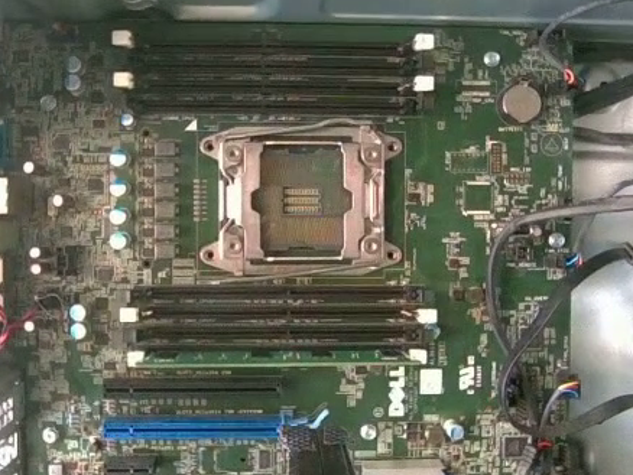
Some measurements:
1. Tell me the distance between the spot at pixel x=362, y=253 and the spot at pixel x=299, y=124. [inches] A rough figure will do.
3 inches
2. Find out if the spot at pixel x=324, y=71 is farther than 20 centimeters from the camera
Yes
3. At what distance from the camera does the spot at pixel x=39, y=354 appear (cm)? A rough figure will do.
29 centimeters
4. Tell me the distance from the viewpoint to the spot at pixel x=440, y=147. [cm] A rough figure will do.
30 centimeters
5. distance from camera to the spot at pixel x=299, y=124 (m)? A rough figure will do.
0.29 meters
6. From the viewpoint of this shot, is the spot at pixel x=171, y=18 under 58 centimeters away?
Yes
